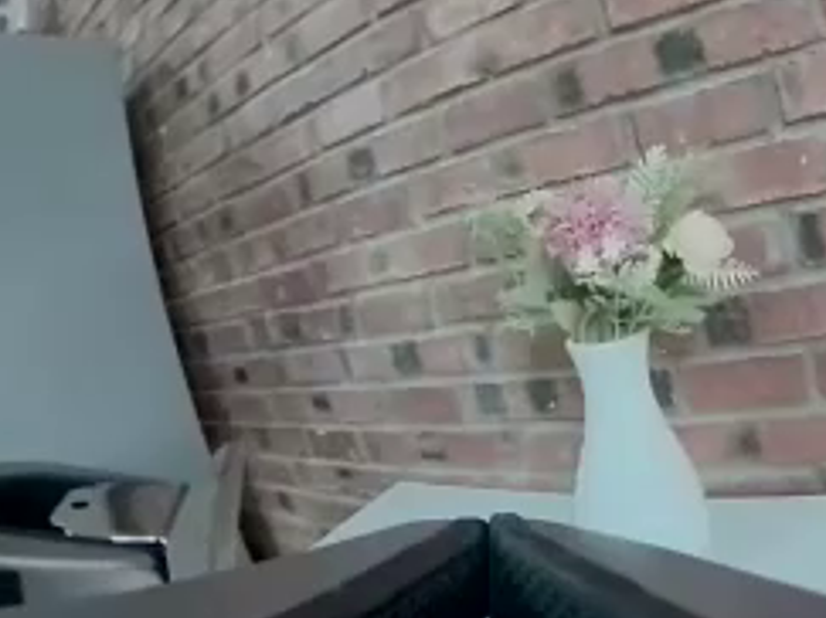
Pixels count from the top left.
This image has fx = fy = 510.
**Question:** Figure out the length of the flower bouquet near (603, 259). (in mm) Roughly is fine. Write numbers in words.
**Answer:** one hundred sixty millimetres

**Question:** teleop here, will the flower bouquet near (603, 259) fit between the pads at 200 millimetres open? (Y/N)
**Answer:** Y

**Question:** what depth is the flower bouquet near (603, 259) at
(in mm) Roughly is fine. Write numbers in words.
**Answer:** three hundred six millimetres

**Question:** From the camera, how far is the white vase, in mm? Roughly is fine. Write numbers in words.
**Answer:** three hundred fifty millimetres

